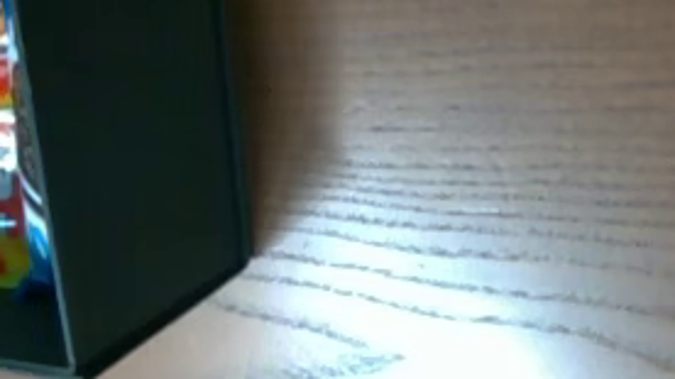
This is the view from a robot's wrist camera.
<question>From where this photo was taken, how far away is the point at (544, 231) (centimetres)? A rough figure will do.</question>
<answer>Along the camera's viewing axis, the point at (544, 231) is 22 cm out.</answer>
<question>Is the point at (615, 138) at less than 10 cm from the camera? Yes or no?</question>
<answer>no</answer>
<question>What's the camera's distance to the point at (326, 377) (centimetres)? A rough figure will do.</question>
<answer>The camera is separated from the point at (326, 377) by 26 cm.</answer>
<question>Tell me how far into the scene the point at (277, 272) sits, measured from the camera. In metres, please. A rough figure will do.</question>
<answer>Seen from the camera, the point at (277, 272) lies at a depth of 0.26 m.</answer>
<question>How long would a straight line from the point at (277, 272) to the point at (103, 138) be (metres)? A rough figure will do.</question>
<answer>The point at (277, 272) and the point at (103, 138) sit about 0.08 m from each other.</answer>
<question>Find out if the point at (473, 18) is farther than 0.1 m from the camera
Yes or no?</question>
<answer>yes</answer>
